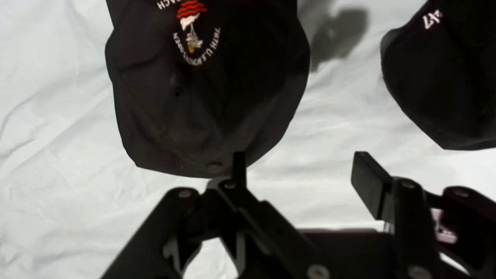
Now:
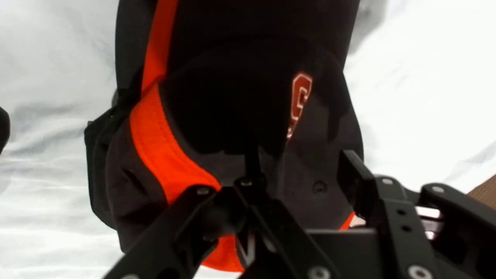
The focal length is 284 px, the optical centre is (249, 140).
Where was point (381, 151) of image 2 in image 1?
out of view
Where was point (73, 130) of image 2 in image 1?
[364, 50]
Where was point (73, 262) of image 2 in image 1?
[332, 220]
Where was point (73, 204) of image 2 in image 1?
[345, 144]
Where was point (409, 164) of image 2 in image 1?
out of view
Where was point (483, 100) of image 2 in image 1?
out of view
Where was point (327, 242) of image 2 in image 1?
on the gripper
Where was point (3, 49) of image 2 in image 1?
out of view
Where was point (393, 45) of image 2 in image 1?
out of view
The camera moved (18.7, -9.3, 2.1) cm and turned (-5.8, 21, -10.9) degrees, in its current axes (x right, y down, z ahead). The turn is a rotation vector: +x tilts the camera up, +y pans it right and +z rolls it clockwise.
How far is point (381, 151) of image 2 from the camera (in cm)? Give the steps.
Match in image 1: out of view, so can't triangulate
Depth: about 29.7 cm
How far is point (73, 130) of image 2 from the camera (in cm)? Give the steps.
Match in image 1: (364, 50)
Lens distortion: small
Without the rotation = (364, 50) rotated by (5.8, -21, 10.9) degrees = (273, 39)
Parallax in x = 273 - 73 = 200 px
Pixels from centre = 273 - 249 = 24 px
Depth = (focal length * move right - pixels from centre * move ahead) / parallax = (284 * 18.7 - 24 * 2.1) / 200 = (5310.8 - 50.4) / 200 = 5260.4 / 200 = 26.3 cm
